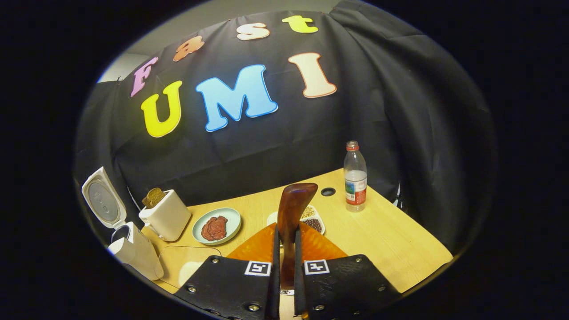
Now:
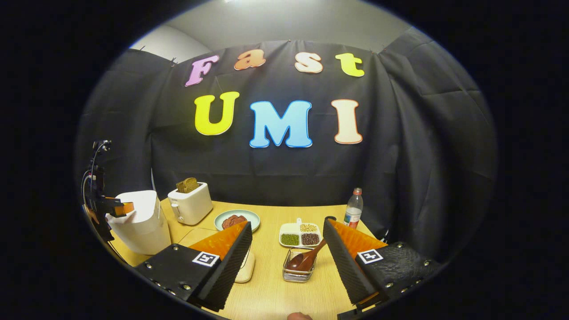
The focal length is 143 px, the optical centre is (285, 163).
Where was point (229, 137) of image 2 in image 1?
[184, 130]
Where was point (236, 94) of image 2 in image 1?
[179, 83]
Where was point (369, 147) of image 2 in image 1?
[347, 97]
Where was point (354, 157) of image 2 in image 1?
[333, 110]
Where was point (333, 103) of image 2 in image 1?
[290, 59]
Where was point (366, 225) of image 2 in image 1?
[376, 190]
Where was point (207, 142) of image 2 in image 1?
[165, 144]
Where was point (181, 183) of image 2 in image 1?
[146, 199]
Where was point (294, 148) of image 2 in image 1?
[258, 117]
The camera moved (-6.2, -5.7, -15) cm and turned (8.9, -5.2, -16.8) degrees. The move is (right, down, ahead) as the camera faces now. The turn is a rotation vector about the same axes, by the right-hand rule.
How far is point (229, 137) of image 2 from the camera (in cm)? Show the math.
In image 1: (184, 130)
Lens distortion: too large to triangulate
Depth ~ 79.0 cm
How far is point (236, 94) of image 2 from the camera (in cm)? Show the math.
In image 1: (179, 83)
Lens distortion: too large to triangulate
Depth ~ 76.0 cm
